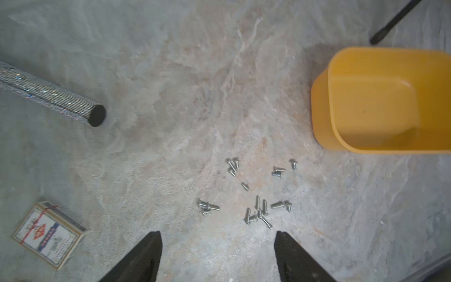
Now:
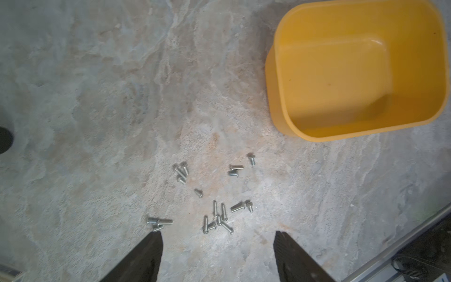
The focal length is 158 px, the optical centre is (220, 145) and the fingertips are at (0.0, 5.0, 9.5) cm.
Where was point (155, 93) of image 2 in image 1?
[220, 99]
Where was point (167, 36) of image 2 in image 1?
[235, 57]
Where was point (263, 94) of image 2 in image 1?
[307, 112]
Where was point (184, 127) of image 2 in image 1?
[239, 128]
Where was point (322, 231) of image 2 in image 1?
[353, 242]
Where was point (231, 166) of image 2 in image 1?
[275, 168]
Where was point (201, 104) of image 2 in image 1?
[255, 112]
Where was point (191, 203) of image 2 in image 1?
[237, 194]
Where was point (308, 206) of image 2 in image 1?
[340, 215]
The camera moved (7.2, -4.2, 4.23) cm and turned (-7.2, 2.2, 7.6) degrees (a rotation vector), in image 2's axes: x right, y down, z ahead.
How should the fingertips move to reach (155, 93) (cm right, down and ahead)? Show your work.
Same point in image 1: (220, 99)
Lens distortion: small
Without the rotation = (220, 99) rotated by (7.2, -2.2, -7.6) degrees = (206, 77)
Disparity in x = 206 - 155 = 51 px
Pixels from centre = 206 - 220 = -14 px
Depth = (focal length * move right - pixels from centre * move ahead) / disparity = (158 * 7.2 - (-14) * 4.23) / 51 = (1137.6 - (-59.22)) / 51 = 1196.82 / 51 = 23.5 cm
Right of the camera: about -9.7 cm
Down from the camera: about -7.3 cm
Offset = (right, down, depth) - fingertips = (-9.7, -7.3, 23.5) - (0.0, 5.0, 9.5) = (-9.7, -12.3, 14.0) cm
Would closing now pinch that exact spot? no
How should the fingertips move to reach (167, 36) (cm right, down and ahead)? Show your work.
Same point in image 1: (235, 57)
Lens distortion: small
Without the rotation = (235, 57) rotated by (7.2, -2.2, -7.6) degrees = (216, 28)
Disparity in x = 216 - 167 = 49 px
Pixels from centre = 216 - 220 = -4 px
Depth = (focal length * move right - pixels from centre * move ahead) / disparity = (158 * 7.2 - (-4) * 4.23) / 49 = (1137.6 - (-16.92)) / 49 = 1154.52 / 49 = 23.6 cm
Right of the camera: about -8.0 cm
Down from the camera: about -15.3 cm
Offset = (right, down, depth) - fingertips = (-8.0, -15.3, 23.6) - (0.0, 5.0, 9.5) = (-8.0, -20.3, 14.1) cm
Would closing now pinch that exact spot? no
